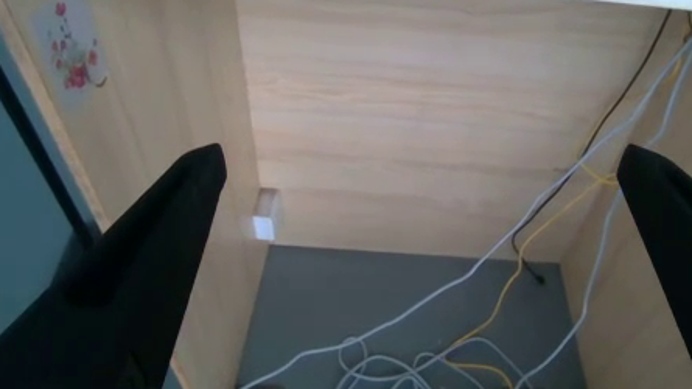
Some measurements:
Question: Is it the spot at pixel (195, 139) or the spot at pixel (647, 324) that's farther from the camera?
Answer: The spot at pixel (647, 324).

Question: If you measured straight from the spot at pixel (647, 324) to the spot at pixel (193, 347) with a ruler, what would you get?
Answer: 31.2 inches.

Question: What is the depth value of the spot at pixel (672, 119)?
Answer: 34.1 inches.

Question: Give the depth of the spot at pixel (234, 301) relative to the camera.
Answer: 41.5 inches.

